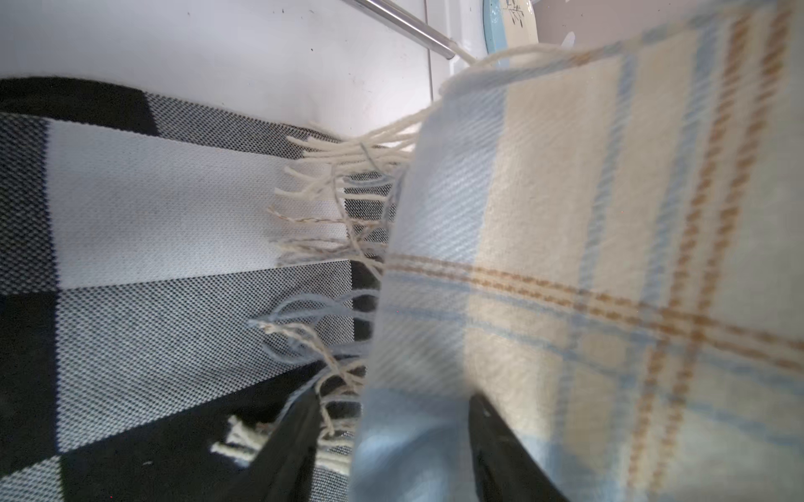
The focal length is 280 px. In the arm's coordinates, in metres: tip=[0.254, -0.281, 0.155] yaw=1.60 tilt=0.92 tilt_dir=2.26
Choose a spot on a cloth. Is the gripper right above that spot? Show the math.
Cloth: pixel (593, 279)
Spot straight below the gripper: (252, 332)
Gap right in the image ≈ 0.032 m
Gap up in the image ≈ 0.040 m
Image right, in the arm's axes = (cos(yaw), sin(yaw)) = (cos(1.60), sin(1.60)) = (-0.029, 1.000)
Image up, in the arm's axes = (-sin(yaw), cos(yaw)) = (-1.000, -0.029)
Move = gap right * image right + gap up * image up = 0.032 * (-0.029, 1.000) + 0.040 * (-1.000, -0.029) = (-0.041, 0.031) m
New position = tip + move = (0.254, -0.281) + (-0.041, 0.031) = (0.213, -0.250) m
Length of the move = sqrt((-0.041)^2 + 0.031^2) = 0.051 m
Lined up (within 0.02 m)? 0.051 >= 0.02, so no
